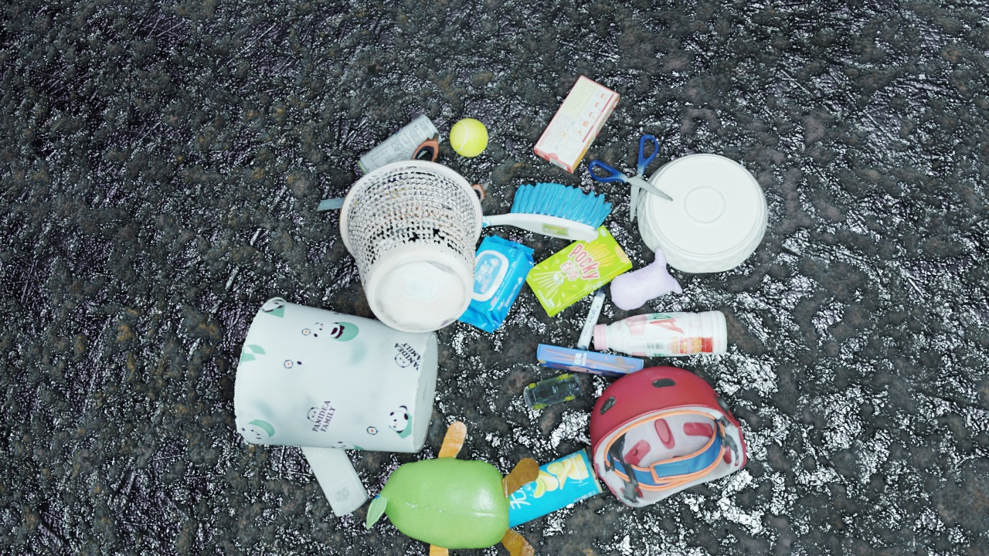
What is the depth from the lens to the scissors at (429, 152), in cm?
121.1
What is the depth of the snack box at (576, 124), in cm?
121.1
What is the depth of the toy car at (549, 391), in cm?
111.1
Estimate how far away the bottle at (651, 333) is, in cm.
109.5
